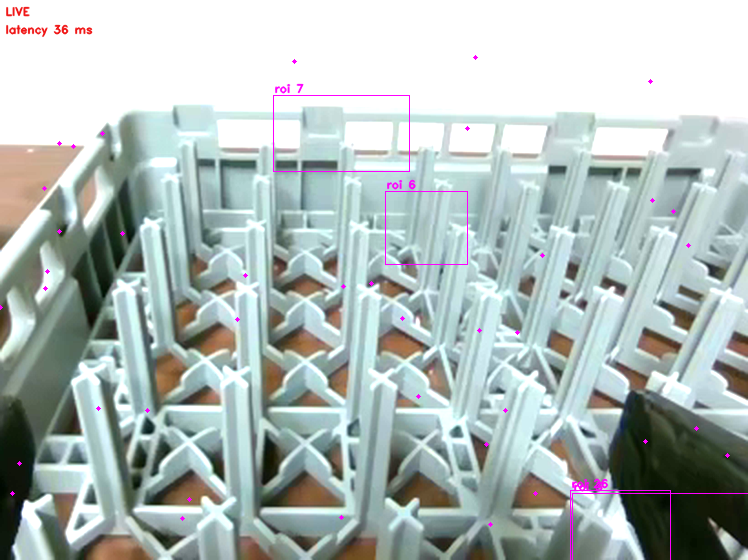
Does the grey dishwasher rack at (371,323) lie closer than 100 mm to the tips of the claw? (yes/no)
no
